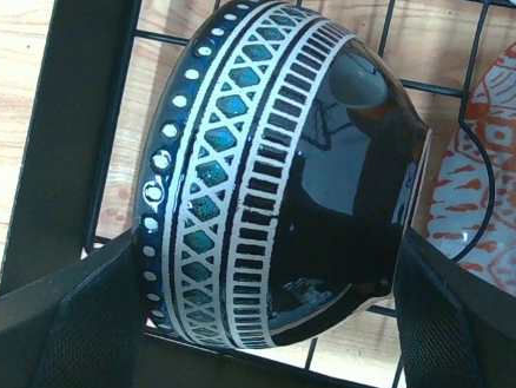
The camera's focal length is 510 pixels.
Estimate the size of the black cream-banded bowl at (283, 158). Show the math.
Physical size ≈ 8.3 cm
Opposite edges: (227, 347), (325, 17)
Size in the image = √((325 - 227)² + (347 - 17)²) = 344 px
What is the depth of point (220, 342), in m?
0.122
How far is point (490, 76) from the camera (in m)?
0.180
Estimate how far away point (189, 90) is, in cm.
10.7
